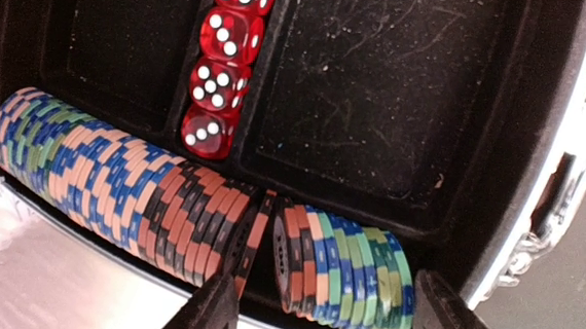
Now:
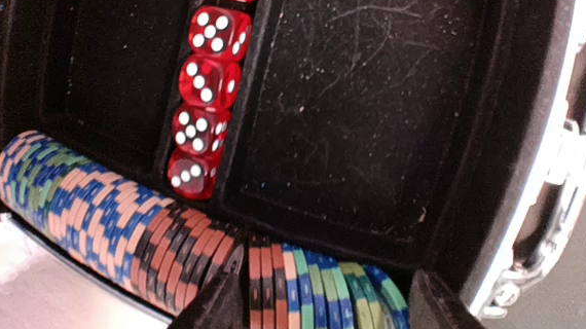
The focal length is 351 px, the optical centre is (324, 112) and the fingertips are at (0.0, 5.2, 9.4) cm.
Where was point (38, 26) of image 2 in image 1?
out of view
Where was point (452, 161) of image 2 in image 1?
[474, 128]
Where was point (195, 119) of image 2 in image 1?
[216, 74]
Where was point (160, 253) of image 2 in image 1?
[172, 212]
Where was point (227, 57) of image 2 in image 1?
[254, 10]
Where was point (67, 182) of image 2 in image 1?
[70, 140]
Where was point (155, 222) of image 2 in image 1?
[167, 180]
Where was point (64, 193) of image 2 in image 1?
[67, 152]
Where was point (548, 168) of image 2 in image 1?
[569, 138]
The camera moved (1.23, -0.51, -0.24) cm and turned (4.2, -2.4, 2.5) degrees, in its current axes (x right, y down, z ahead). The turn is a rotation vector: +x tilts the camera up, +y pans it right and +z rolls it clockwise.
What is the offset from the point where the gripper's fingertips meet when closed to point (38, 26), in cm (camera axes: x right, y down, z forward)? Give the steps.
In image 1: out of view, so can't triangulate
Depth by eye ≈ 11.2 cm
Right of the camera ≈ -12.2 cm
Down from the camera ≈ -3.7 cm
From the fingertips = (right, down, depth) - fingertips = (-12.2, -3.7, 11.2) - (0.0, 5.2, 9.4) = (-12.2, -8.9, 1.8) cm
Between the fingers? no
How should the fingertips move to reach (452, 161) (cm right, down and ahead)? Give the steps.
In image 1: (474, 128)
Lens distortion: small
Corrected for the turn = (474, 128) rotated by (-4.2, 2.4, -2.5) degrees = (494, 147)
Parallax in x = 494 - 452 = 42 px
Pixels from centre = 494 - 324 = 170 px
Depth = (focal length * move right - pixels from centre * move ahead) / parallax = (351 * 1.23 - 170 * (-0.24)) / 42 = (431.73 - (-40.8)) / 42 = 472.53 / 42 = 11.3 cm
Right of the camera ≈ 4.4 cm
Down from the camera ≈ 1.7 cm
From the fingertips = (right, down, depth) - fingertips = (4.4, 1.7, 11.3) - (0.0, 5.2, 9.4) = (4.4, -3.5, 1.9) cm
Between the fingers? no
